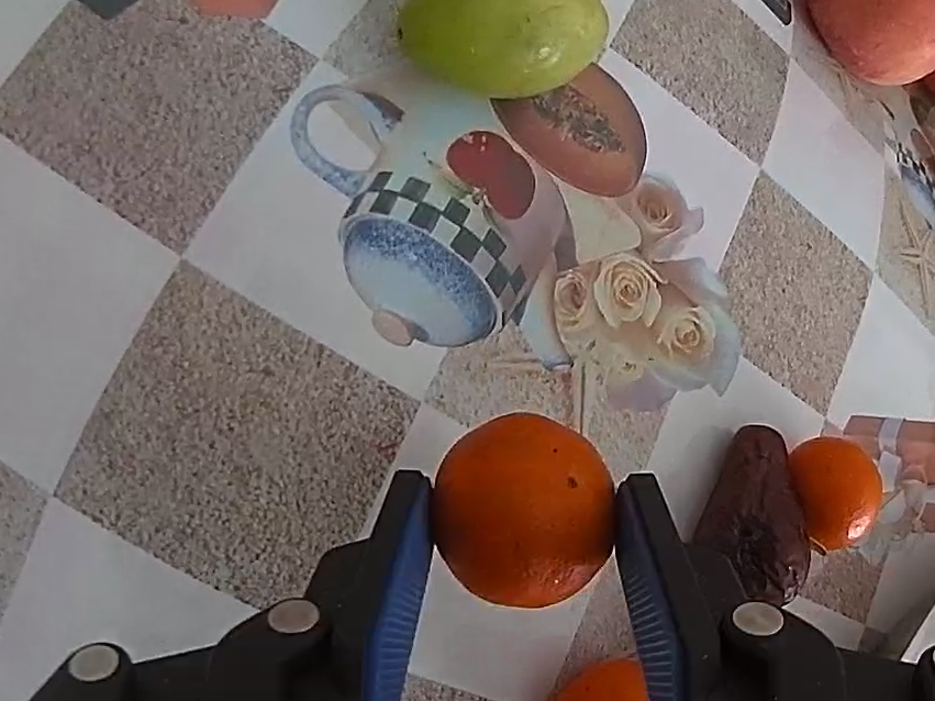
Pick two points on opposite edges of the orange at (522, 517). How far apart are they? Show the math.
Actual span ≈ 3.7 cm
Endpoints: (522, 412), (522, 607)
Span in pixels = 607 - 412 = 195 px
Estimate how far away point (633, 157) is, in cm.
20.2
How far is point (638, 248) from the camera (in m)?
0.20
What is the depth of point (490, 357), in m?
0.17
